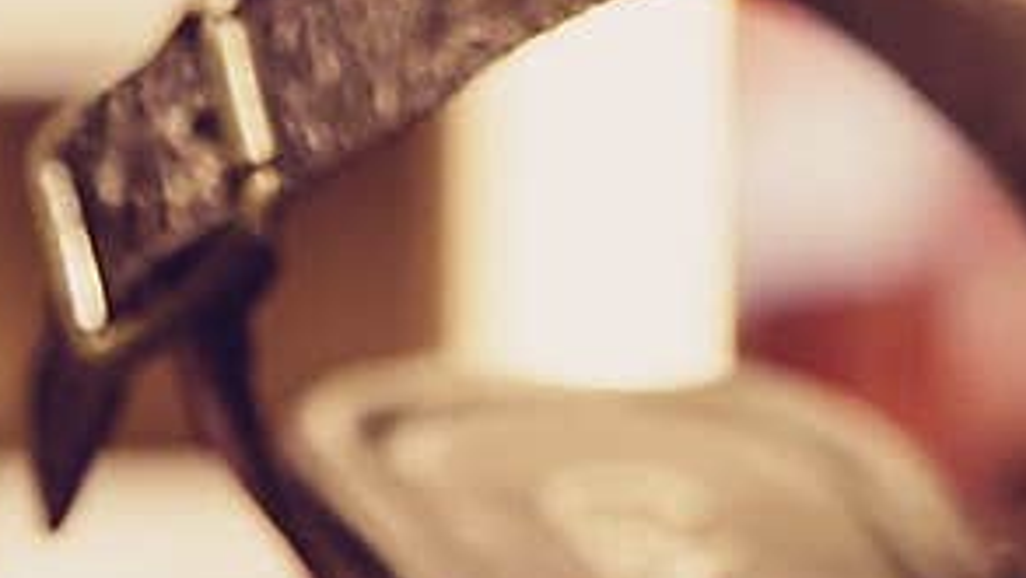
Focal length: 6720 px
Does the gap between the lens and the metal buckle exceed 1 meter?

No

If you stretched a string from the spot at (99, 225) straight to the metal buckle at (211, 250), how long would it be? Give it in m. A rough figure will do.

0.01

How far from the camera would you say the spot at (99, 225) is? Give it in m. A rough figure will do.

0.56

